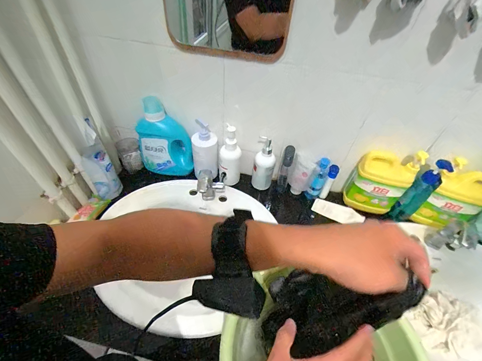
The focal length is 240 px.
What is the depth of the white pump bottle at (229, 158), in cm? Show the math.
Edge pixels: (229, 124), (229, 186)
Real size ≈ 20.2 cm
Size in pixels = 186 - 124 = 62 px
Depth = focal length × real size / size in pixels = 240 × 20.2 / 62 = 78.2 cm
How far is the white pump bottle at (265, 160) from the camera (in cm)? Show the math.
Edge pixels: (270, 139), (258, 190)
Real size ≈ 17.2 cm
Size in pixels = √((270 - 258)² + (190 - 139)²) = 52 px
Depth = focal length × real size / size in pixels = 240 × 17.2 / 52 = 79.4 cm
